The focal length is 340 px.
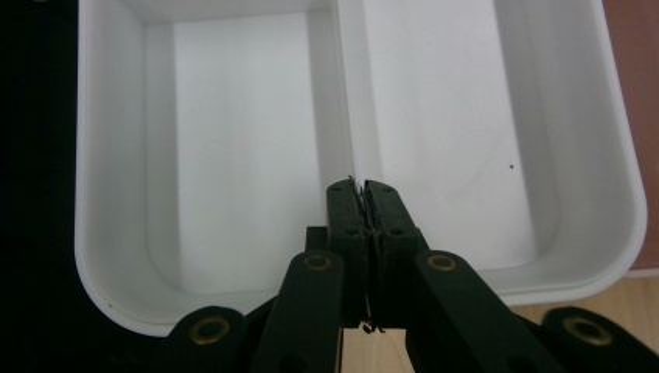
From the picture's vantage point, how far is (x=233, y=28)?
22.1 centimetres

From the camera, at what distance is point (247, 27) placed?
0.221 meters

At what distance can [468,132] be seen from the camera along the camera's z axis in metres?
0.214

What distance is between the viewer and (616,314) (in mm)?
269

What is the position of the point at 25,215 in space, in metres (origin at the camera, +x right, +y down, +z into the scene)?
(-0.212, 0.020, 0.234)

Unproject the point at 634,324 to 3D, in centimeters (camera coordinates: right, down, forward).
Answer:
(24.4, 11.0, 26.9)

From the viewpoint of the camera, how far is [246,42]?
22.0 centimetres

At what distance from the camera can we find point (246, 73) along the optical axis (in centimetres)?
21.8

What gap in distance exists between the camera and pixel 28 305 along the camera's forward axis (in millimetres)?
228

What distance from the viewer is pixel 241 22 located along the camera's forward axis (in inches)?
8.73

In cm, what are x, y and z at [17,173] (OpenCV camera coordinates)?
(-22.0, -0.9, 23.7)

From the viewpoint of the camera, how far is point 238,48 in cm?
22.0
